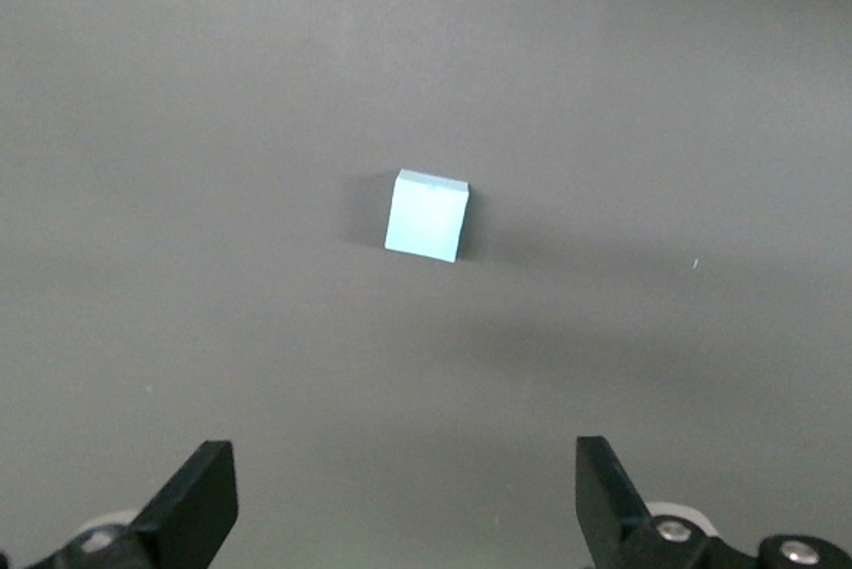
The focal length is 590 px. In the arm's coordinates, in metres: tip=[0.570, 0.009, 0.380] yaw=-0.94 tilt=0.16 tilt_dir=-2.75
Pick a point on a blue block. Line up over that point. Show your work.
Blue block: at (429, 207)
Where the gripper would land: (446, 238)
Offset right in the picture ≈ -0.014 m
Offset up in the picture ≈ 0.025 m
Picture right, in the arm's axes = (cos(yaw), sin(yaw)) = (cos(-0.94), sin(-0.94)) = (0.590, -0.808)
Picture up, in the arm's axes = (-sin(yaw), cos(yaw)) = (0.808, 0.590)
Move = offset right × picture right + offset up × picture up = -0.014 × (0.590, -0.808) + 0.025 × (0.808, 0.590) = (0.012, 0.026) m
Goal = tip + move = (0.570, 0.009) + (0.012, 0.026) = (0.582, 0.035) m
Length of the move = √(0.012² + 0.026²) = 0.029 m
Lined up before moving (within 0.02 m)? 0.029 ≥ 0.02, so no
